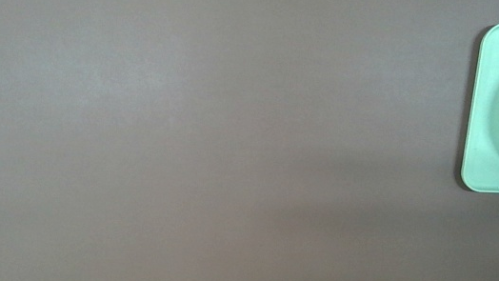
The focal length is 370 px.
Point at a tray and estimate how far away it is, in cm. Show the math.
Position in the image: (492, 167)
Edge pixels: (496, 26), (496, 191)
Apparent size = 191 - 26 = 165 px
Physical size ≈ 26.3 cm
Distance = focal length · physical size / apparent size = 370 · 26.3 / 165 = 59.0 cm
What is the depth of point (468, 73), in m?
0.583
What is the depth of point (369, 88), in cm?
58.8
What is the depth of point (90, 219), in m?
0.625
